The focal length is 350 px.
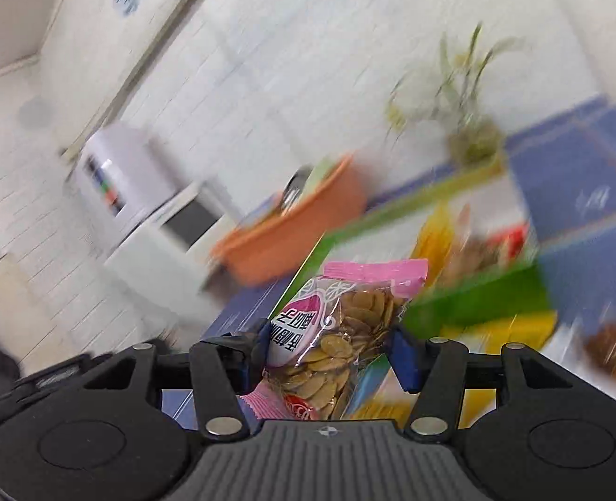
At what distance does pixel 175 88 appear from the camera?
2.716 ft

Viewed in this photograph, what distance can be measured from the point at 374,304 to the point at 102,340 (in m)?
1.186

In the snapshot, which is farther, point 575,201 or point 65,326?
point 65,326

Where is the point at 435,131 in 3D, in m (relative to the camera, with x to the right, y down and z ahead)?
(0.253, -0.239, 0.637)

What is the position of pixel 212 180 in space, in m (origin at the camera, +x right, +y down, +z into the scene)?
(-0.276, -0.198, 0.958)

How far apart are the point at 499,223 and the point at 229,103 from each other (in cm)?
68.6

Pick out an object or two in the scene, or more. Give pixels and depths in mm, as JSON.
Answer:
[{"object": "green box", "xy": [478, 295], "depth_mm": 223}]

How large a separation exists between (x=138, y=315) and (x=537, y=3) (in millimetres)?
1415

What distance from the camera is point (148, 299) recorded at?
1010 mm

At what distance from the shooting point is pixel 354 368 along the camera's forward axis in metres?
0.112

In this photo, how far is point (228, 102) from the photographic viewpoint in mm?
793

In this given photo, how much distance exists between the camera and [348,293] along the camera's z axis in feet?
0.404

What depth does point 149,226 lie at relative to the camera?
0.805m

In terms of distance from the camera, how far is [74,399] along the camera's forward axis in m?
0.054

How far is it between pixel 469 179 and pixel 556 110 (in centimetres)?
35.4

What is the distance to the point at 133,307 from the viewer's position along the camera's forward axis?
3.642 feet

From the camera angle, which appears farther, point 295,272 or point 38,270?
point 38,270

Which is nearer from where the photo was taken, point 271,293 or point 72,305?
point 271,293
